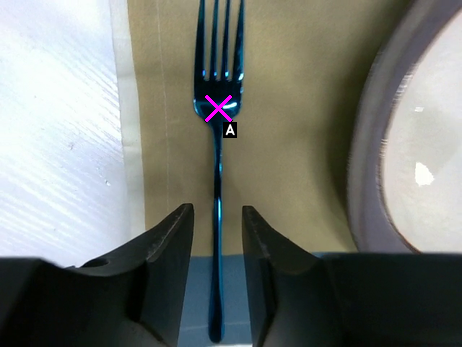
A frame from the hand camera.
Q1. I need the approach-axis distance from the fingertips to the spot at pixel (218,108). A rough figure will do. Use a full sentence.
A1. The forward distance from the fingertips along the gripper's axis to the spot at pixel (218,108) is 3 cm.

